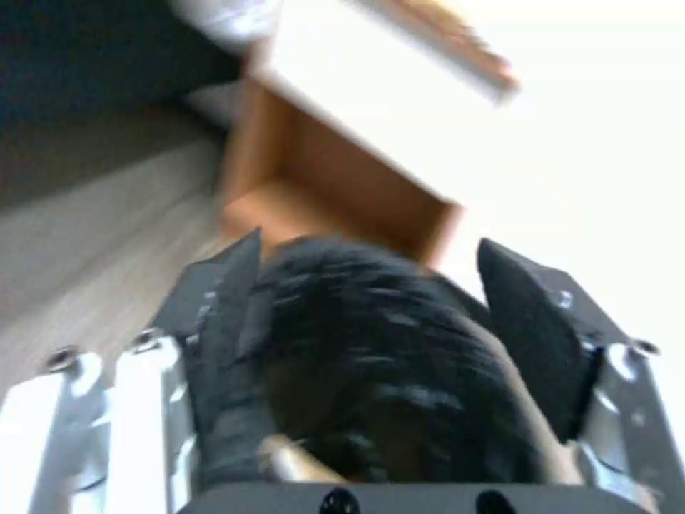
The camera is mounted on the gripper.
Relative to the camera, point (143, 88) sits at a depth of 0.53 meters.
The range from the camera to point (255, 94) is 0.61 meters.
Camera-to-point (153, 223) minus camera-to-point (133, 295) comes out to 0.12 meters.
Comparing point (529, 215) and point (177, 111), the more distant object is point (177, 111).
